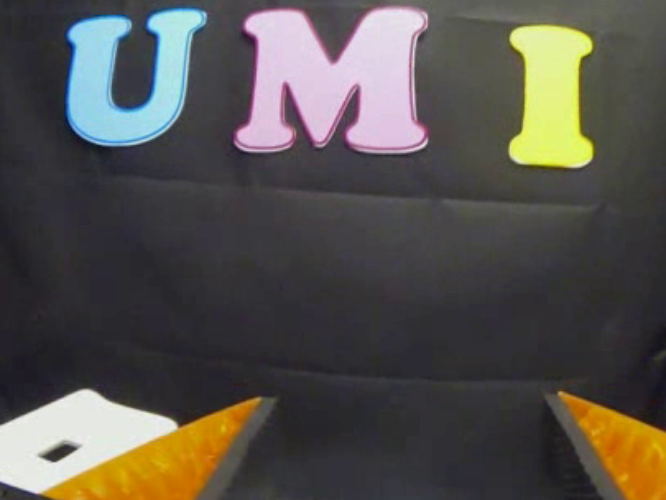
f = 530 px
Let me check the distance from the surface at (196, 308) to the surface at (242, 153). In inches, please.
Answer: 14.7
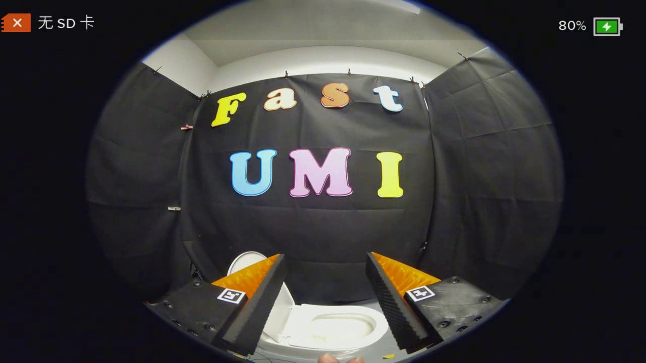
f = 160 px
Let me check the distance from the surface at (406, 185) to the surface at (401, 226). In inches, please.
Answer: 11.3
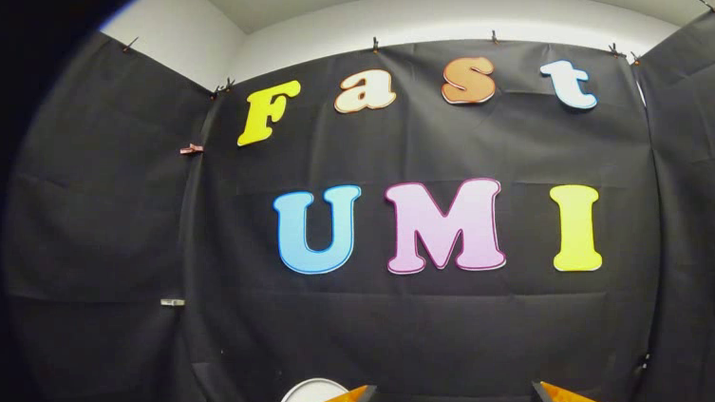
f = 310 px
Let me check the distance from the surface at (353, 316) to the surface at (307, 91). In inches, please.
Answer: 43.3
